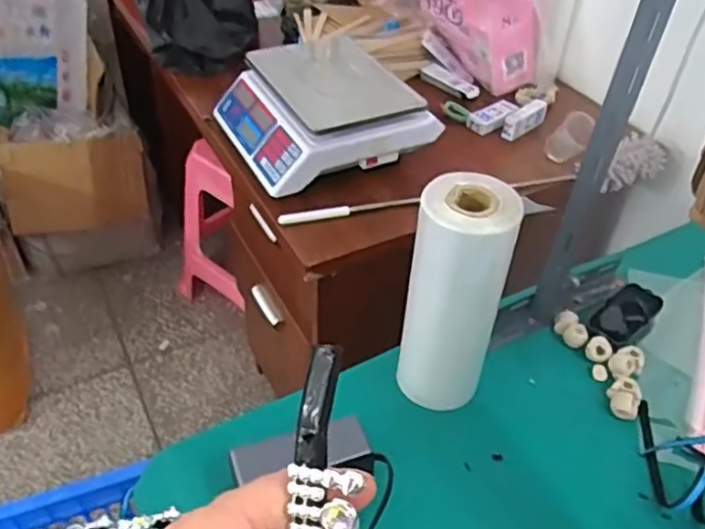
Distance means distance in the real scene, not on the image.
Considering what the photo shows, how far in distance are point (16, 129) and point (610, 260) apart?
1.405 metres

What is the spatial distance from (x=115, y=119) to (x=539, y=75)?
106.9 centimetres

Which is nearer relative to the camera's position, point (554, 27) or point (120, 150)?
point (554, 27)

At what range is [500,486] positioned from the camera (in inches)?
26.52

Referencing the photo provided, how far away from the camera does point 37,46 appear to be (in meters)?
1.795

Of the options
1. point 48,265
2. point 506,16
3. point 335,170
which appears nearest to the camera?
point 335,170

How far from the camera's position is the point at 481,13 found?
1.156 metres

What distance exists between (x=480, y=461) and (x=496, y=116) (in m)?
0.679

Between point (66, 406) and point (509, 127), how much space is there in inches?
48.18

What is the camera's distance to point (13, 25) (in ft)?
5.691

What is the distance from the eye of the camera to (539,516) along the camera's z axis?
0.650 metres

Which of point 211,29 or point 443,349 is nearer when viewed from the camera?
point 443,349

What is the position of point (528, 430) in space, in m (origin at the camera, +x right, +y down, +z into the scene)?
(0.188, 0.178, 0.718)

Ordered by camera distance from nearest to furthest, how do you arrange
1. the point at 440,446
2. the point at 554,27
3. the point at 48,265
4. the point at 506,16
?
the point at 440,446, the point at 506,16, the point at 554,27, the point at 48,265

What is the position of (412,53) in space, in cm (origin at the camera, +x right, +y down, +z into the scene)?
(11.7, -41.4, 131.3)

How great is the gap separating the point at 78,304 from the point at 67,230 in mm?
226

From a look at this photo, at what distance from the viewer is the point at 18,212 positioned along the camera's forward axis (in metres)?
1.719

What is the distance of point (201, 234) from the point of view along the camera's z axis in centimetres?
180.7

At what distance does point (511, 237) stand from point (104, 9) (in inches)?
66.97

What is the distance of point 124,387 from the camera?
1753mm

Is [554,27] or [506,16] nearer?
[506,16]

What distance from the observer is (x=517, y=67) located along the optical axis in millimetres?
1247

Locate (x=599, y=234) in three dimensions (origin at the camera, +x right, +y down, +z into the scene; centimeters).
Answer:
(49.3, -5.9, 133.8)
